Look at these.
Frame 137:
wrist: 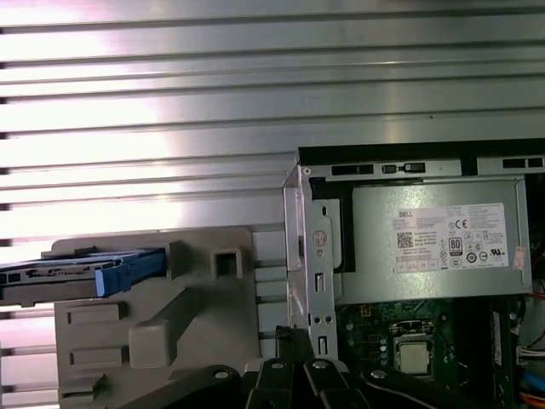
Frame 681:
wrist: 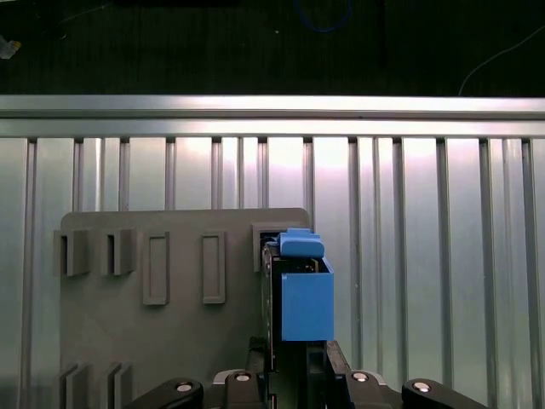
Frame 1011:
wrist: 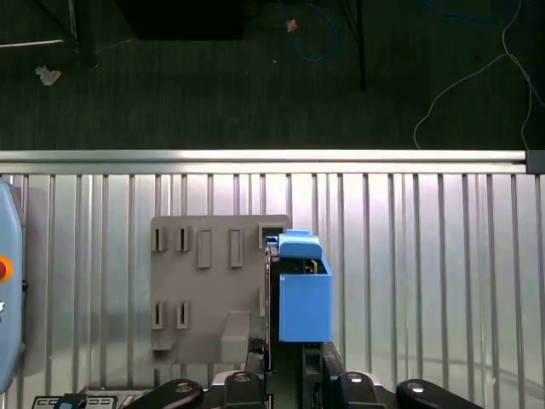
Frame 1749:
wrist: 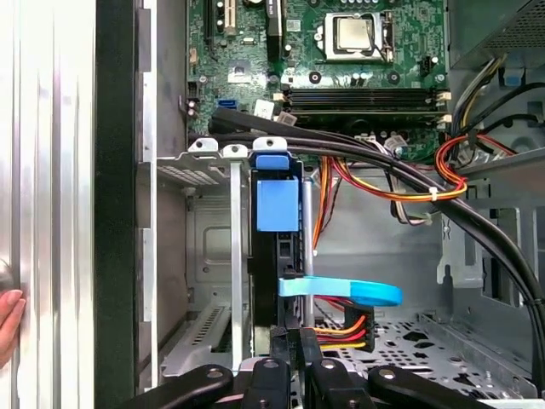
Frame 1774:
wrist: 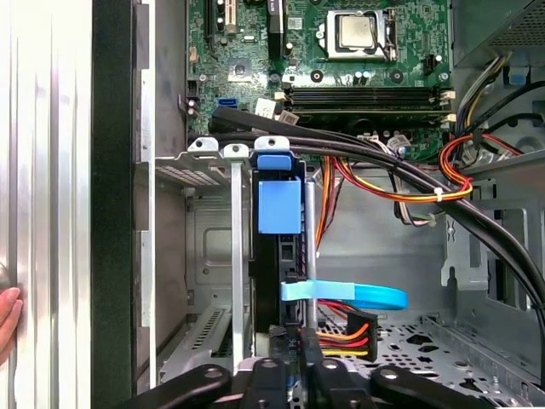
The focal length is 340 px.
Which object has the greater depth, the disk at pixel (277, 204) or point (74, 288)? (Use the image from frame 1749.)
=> point (74, 288)
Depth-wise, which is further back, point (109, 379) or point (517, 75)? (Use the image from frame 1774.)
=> point (517, 75)
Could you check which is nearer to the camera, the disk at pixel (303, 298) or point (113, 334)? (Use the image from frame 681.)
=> disk at pixel (303, 298)
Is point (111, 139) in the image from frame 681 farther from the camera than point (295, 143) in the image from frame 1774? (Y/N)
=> Y
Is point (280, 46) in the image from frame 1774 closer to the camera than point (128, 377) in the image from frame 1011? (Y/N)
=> Y
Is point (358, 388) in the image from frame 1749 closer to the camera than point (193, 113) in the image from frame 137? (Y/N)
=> Y
